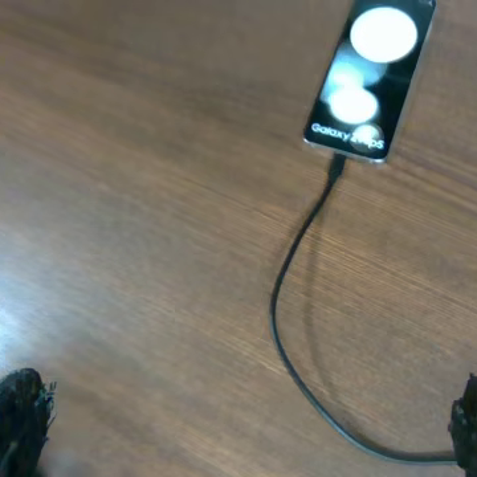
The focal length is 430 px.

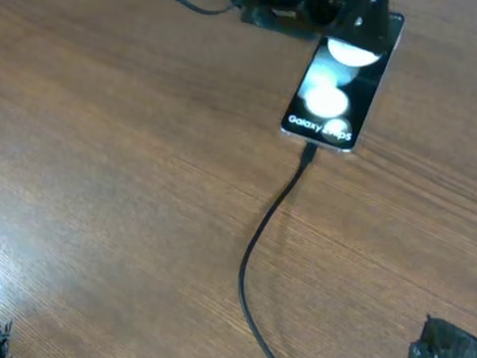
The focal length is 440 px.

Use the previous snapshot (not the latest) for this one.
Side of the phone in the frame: right.
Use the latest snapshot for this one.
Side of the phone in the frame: right.
